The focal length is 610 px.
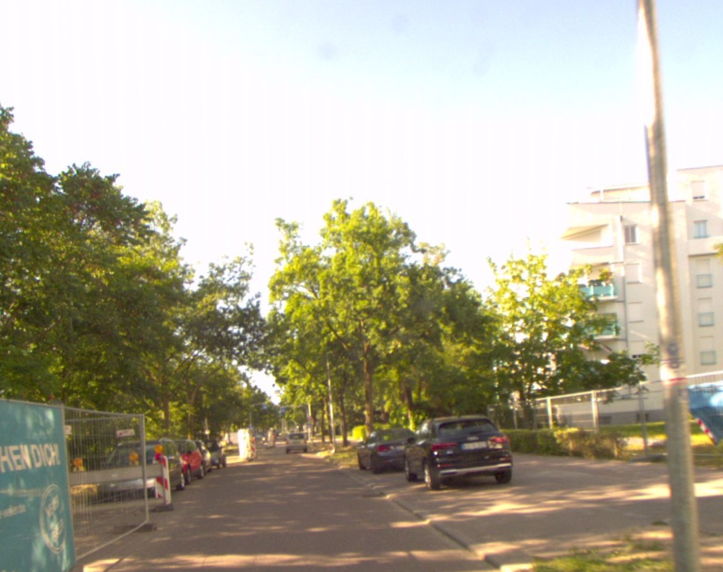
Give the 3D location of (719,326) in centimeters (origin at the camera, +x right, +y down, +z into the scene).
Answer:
(2513, 329, 4732)

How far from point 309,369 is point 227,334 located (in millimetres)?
11816

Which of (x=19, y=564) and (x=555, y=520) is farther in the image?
(x=555, y=520)

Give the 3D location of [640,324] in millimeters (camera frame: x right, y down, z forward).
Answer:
(19536, 3104, 46723)

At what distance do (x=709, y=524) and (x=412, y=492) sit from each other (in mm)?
7219

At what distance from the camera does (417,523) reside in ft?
32.6

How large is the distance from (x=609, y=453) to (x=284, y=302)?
52.2 ft

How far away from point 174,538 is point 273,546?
209 cm

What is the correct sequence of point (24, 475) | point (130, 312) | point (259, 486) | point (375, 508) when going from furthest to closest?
point (130, 312) > point (259, 486) > point (375, 508) > point (24, 475)

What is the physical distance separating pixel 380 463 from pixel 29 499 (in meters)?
14.6

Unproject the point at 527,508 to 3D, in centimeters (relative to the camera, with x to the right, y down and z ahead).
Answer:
(284, 383, 1041)

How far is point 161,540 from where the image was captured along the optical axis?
902 cm

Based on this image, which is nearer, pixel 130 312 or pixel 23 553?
pixel 23 553

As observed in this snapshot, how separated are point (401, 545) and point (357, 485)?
9.41 m

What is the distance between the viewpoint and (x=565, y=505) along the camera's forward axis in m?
10.4

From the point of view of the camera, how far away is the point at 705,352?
46.9 meters

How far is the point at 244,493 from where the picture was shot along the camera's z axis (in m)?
15.6

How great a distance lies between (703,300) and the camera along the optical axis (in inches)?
1882

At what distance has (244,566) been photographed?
6.99m

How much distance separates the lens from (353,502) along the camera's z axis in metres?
13.3

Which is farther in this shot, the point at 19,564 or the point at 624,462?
the point at 624,462

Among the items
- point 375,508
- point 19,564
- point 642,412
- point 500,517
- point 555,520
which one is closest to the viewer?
point 19,564

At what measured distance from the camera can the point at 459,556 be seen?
7.37 m
